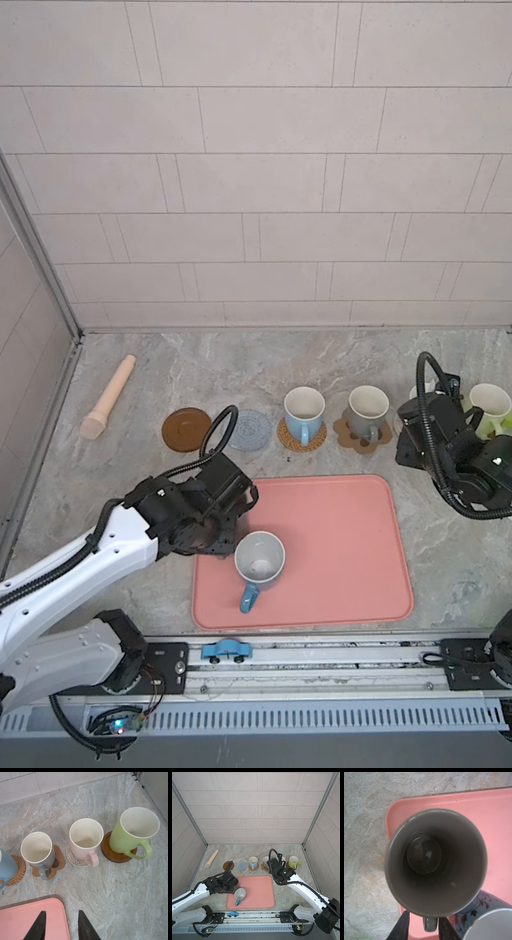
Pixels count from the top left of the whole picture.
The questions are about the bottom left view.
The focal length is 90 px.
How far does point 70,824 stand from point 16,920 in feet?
1.182

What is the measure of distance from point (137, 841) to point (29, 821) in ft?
1.254

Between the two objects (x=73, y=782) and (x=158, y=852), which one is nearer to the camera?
(x=158, y=852)

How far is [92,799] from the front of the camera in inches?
17.01

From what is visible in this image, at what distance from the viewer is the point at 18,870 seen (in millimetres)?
283

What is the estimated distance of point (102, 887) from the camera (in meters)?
0.309

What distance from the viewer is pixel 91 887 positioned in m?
0.306

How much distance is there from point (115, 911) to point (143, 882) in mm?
117

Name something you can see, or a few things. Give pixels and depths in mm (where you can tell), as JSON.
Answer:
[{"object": "paw coaster", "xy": [58, 862], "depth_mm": 314}, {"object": "rattan coaster", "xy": [20, 871], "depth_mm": 286}, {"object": "cream woven coaster", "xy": [77, 862], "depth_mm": 321}, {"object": "pink mug", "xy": [84, 840]}, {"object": "green mug", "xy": [132, 833]}, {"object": "grey mug", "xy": [38, 850]}]

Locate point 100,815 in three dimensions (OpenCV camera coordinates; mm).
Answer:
(59, -145, 405)

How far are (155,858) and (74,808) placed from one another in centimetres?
33.0

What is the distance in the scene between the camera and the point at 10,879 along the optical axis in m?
0.262

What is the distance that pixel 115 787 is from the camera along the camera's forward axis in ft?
1.524

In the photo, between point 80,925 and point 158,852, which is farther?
point 158,852

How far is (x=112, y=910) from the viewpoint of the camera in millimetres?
291

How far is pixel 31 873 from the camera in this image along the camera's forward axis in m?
0.294

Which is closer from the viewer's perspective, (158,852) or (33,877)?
(33,877)

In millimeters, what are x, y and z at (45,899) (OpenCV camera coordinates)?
(-114, 124, 259)
